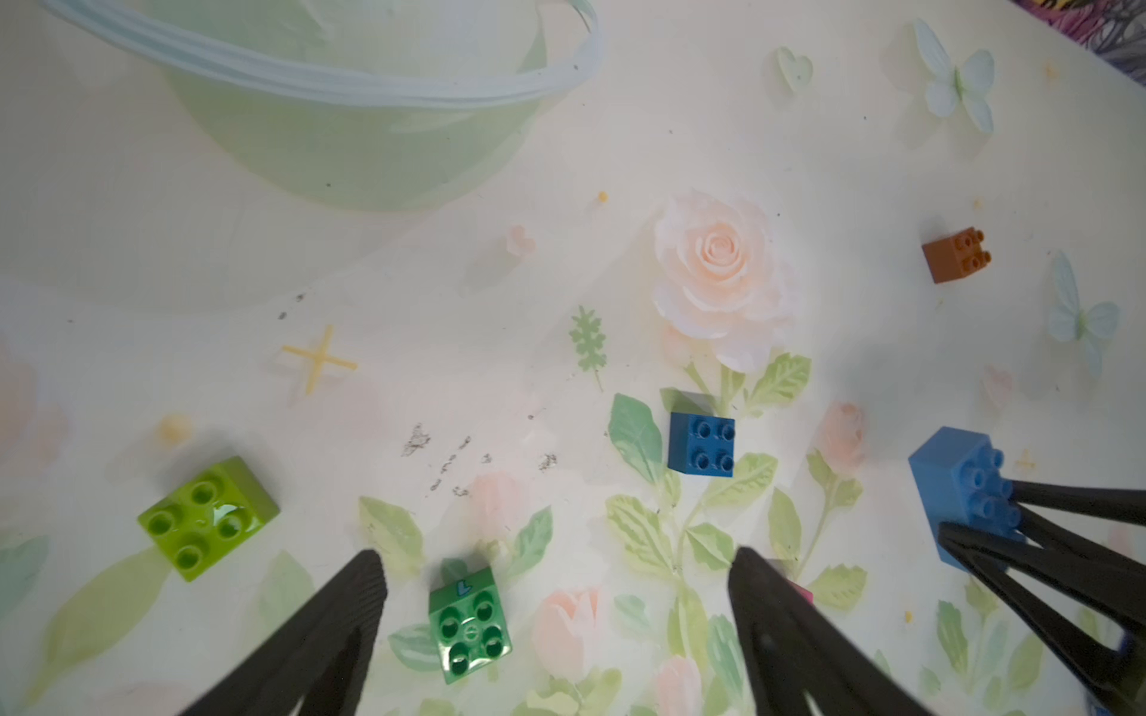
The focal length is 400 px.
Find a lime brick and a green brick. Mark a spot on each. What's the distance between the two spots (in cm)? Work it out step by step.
Lime brick: pixel (208, 517), depth: about 16.4 cm
Green brick: pixel (471, 626), depth: about 18.6 cm
Gap across the image: about 11.7 cm
Depth gap = 18.6 - 16.4 = 2.2 cm
Distance = sqrt(gap across the image^2 + depth gap^2) = sqrt(11.7^2 + 2.2^2) = 11.9 cm
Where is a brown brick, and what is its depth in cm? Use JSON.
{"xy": [957, 255], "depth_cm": 31.3}
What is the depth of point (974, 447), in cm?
20.0
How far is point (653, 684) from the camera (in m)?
0.23
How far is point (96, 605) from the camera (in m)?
0.17
